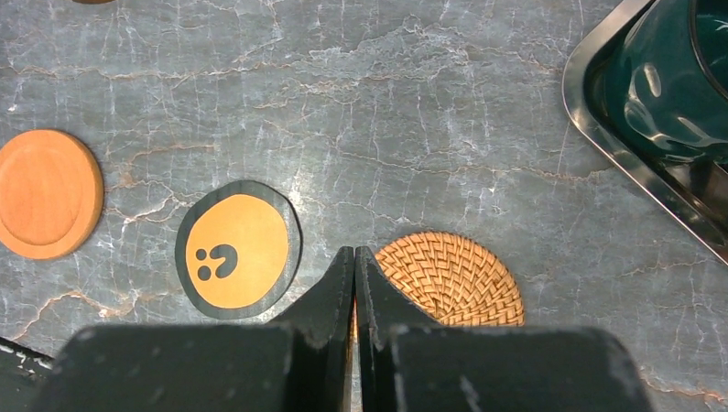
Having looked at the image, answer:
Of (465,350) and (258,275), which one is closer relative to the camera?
(465,350)

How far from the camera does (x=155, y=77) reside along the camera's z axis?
0.263m

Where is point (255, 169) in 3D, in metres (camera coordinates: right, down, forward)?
(-0.070, -0.023, 0.252)

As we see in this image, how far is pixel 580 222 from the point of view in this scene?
0.735 feet

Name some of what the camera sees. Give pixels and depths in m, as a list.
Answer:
- woven coaster (449, 276): 0.228 m
- tray (666, 164): 0.216 m

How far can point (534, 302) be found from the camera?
0.227 metres

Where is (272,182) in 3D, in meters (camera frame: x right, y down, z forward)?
(-0.058, -0.015, 0.250)

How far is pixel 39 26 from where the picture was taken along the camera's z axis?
0.277m

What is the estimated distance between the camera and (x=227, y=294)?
25.0 centimetres

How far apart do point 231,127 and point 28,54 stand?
16.5 cm

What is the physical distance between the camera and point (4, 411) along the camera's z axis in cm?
27.3

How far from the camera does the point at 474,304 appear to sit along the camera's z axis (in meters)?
0.226

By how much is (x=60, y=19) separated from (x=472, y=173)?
30.2 cm

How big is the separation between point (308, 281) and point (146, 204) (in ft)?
0.400

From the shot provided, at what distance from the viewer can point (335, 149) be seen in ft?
0.803

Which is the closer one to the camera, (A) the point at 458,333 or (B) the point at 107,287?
(A) the point at 458,333

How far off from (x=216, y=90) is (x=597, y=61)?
227 mm

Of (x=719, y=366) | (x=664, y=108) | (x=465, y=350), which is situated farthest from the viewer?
(x=719, y=366)
